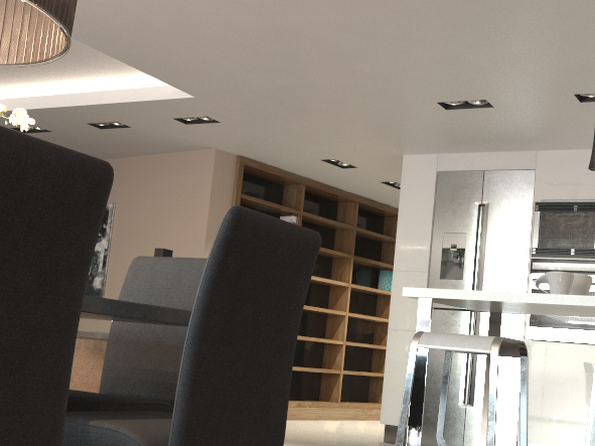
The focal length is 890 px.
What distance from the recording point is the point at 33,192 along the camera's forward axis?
4.63 ft

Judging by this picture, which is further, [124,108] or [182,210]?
[182,210]

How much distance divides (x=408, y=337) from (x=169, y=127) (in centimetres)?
272

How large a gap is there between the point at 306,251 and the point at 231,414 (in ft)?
1.37

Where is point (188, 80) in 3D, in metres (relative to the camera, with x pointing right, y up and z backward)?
(-0.75, 1.00, -6.32)

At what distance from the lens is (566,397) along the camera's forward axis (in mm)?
6650

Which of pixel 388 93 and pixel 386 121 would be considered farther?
pixel 386 121

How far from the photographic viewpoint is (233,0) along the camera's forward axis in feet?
15.8

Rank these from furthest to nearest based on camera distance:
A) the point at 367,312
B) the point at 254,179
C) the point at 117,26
the point at 367,312 → the point at 254,179 → the point at 117,26

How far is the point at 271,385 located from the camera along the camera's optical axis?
2035mm

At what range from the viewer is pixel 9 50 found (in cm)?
252

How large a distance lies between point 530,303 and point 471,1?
5.61 feet

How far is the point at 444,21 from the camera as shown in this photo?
15.5 feet

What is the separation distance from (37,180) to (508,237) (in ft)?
20.0

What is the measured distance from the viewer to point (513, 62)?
17.1 ft

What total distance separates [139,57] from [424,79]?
1.87m

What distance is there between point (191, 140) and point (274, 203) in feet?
3.85

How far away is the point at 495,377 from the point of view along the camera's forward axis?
306 cm

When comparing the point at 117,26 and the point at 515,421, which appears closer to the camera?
the point at 117,26

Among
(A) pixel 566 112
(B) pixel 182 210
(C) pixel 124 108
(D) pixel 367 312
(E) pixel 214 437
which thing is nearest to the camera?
(E) pixel 214 437

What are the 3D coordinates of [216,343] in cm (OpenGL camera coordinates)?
(-17, -25, -186)

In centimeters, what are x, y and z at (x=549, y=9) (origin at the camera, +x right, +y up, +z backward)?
(127, 107, -441)

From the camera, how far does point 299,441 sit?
22.5ft
